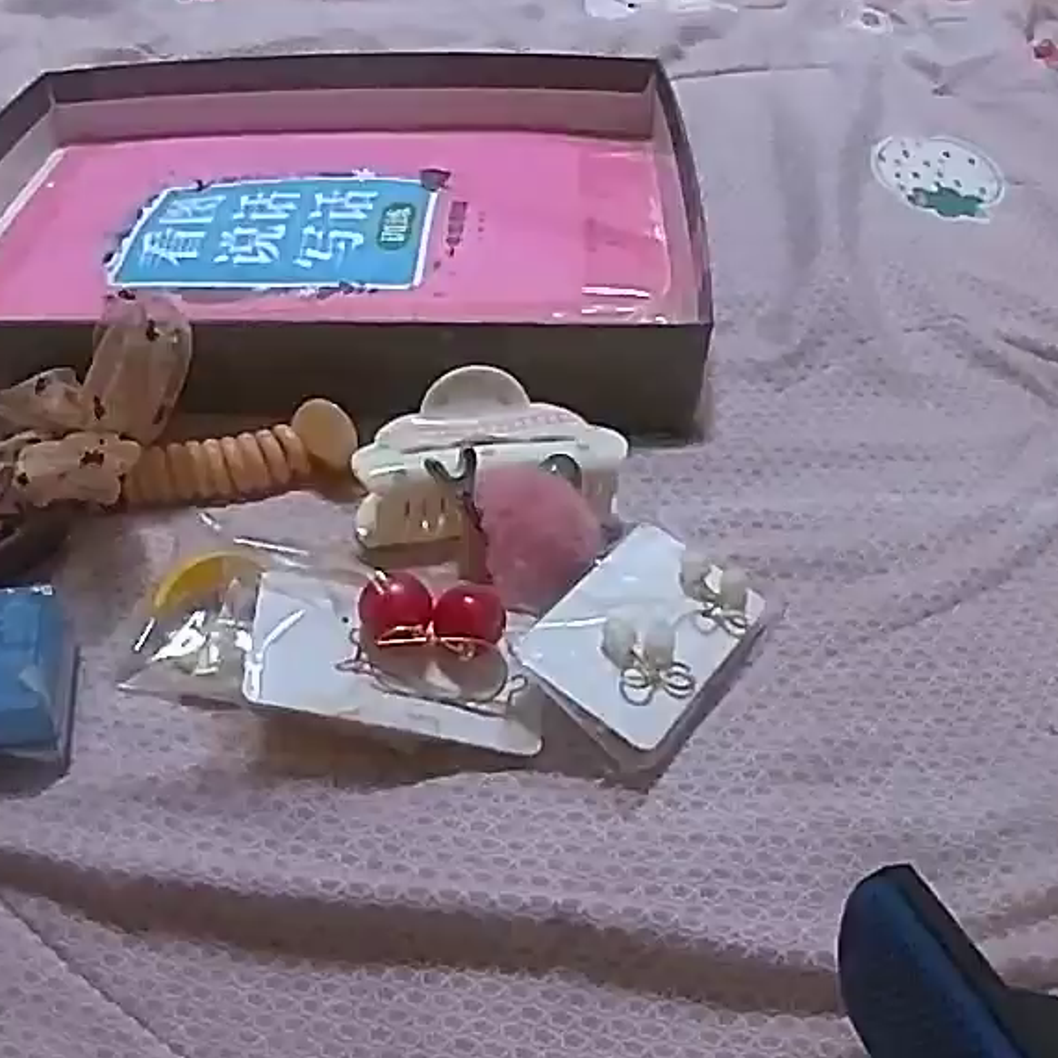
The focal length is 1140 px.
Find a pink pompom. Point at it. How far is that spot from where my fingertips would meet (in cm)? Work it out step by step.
Where the fingertips would meet: at (388, 874), depth ≈ 12.9 cm
Pink pompom: at (540, 529), depth ≈ 28.1 cm
Ahead = object depth - fingertip depth = 28.1 - 12.9 = 15.2 cm
Right of the fingertips ≈ 3.9 cm
Down from the fingertips ≈ -4.4 cm
Distance = sqrt(ahead^2 + right^2 + down^2) = sqrt(15.2^2 + 3.9^2 + (-4.4)^2) = 16.3 cm
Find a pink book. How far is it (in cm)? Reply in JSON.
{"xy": [278, 232], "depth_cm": 44.4}
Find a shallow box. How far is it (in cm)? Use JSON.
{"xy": [278, 364], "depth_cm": 35.0}
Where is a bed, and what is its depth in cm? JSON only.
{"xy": [760, 919], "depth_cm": 22.1}
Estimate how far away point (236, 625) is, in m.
0.295
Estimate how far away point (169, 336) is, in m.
0.314
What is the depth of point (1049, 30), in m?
0.580
